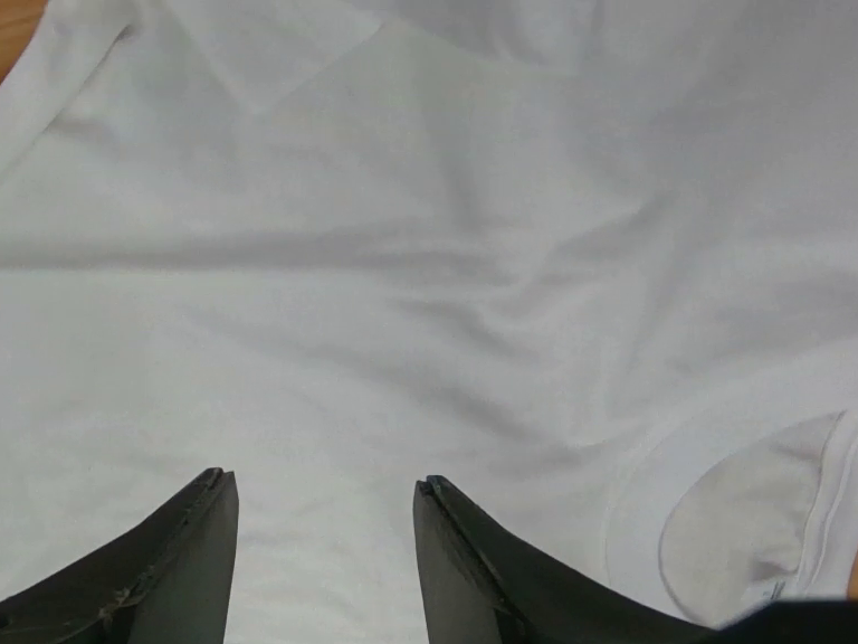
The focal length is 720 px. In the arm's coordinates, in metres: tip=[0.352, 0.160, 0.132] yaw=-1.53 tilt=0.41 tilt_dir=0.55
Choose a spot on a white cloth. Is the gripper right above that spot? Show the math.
White cloth: at (535, 247)
Spot straight below the gripper: (394, 285)
Error right in the picture ≈ 0.045 m
Error up in the picture ≈ 0.016 m
Picture right, in the arm's axes = (cos(yaw), sin(yaw)) = (cos(-1.53), sin(-1.53)) = (0.041, -0.999)
Picture up, in the arm's axes = (-sin(yaw), cos(yaw)) = (0.999, 0.041)
Move = error right × picture right + error up × picture up = 0.045 × (0.041, -0.999) + 0.016 × (0.999, 0.041) = (0.018, -0.044) m
Goal = tip + move = (0.352, 0.160) + (0.018, -0.044) = (0.370, 0.116) m
Distance to move = √(0.018² + (-0.044)²) = 0.048 m
Lined up (within 0.02 m)? 0.048 ≥ 0.02, so no
